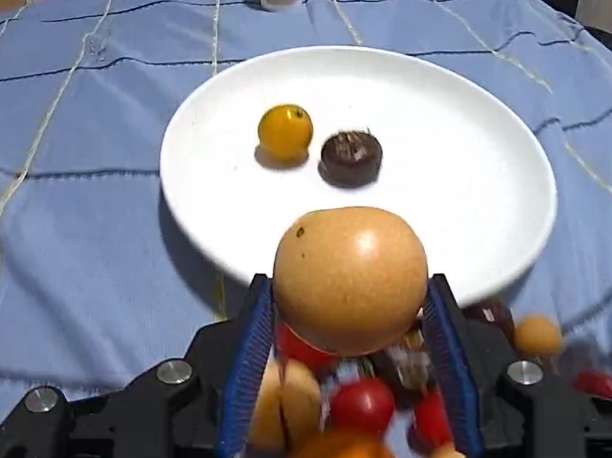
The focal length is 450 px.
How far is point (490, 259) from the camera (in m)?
0.253
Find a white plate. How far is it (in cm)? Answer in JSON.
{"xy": [465, 148], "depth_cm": 33.9}
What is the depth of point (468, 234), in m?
0.277
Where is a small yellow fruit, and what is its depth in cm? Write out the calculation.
Position in the image: (284, 130)
Endpoints: (276, 164), (292, 104)
Span in pixels = sqrt((292 - 276)**2 + (164 - 104)**2) = 62 px
Actual span ~ 4.2 cm
Depth = focal length * actual span / span in pixels = 450 * 4.2 / 62 = 30.5 cm
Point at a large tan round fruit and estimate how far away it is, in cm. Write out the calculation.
Position in the image: (350, 279)
Endpoints: (273, 291), (428, 271)
Span in pixels = sqrt((428 - 273)**2 + (291 - 271)**2) = 156 px
Actual span ~ 3.8 cm
Depth = focal length * actual span / span in pixels = 450 * 3.8 / 156 = 11.0 cm
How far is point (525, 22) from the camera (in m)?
0.570
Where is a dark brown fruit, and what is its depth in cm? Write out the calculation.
Position in the image: (350, 158)
Endpoints: (320, 155), (380, 163)
Span in pixels = sqrt((380 - 320)**2 + (163 - 155)**2) = 61 px
Actual span ~ 4.0 cm
Depth = focal length * actual span / span in pixels = 450 * 4.0 / 61 = 29.5 cm
